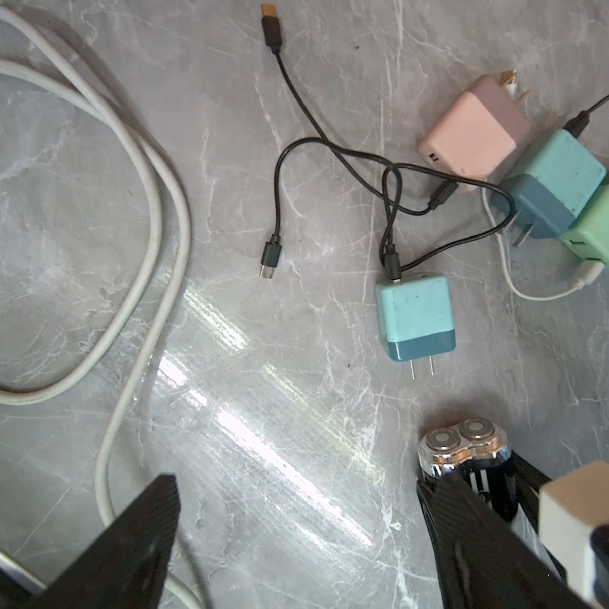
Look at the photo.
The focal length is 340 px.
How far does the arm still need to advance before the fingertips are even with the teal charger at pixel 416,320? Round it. 11 cm
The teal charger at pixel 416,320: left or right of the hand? right
